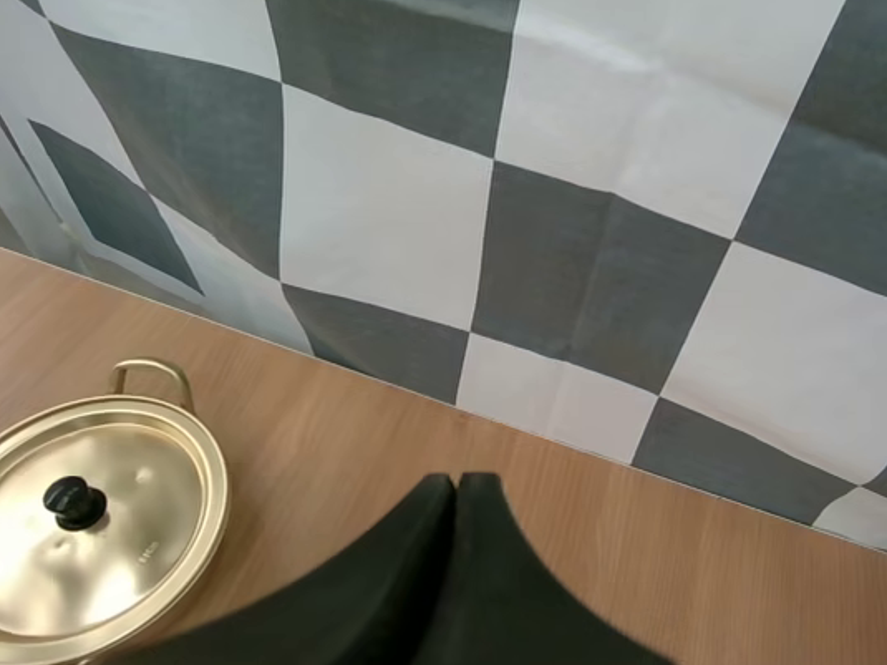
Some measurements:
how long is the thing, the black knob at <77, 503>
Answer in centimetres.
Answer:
About 3.3 centimetres.
